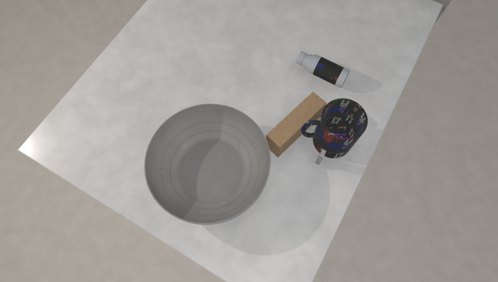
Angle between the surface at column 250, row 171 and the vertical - 57°
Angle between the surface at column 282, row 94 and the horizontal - 0°
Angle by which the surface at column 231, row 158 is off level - 0°
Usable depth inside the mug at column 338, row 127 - 10.6 cm
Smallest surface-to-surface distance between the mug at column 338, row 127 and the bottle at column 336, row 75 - 8.2 cm
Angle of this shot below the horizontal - 69°
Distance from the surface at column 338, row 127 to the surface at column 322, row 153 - 10.6 cm
